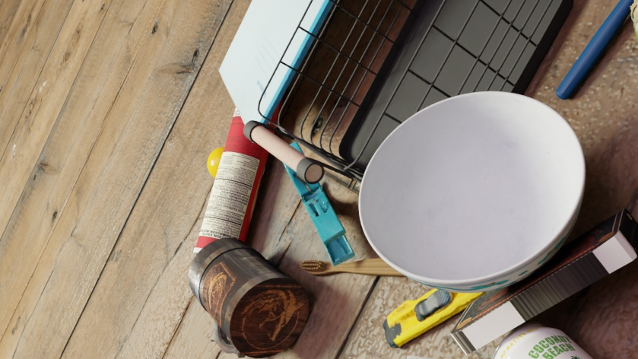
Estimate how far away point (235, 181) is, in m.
0.744
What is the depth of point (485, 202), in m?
0.431
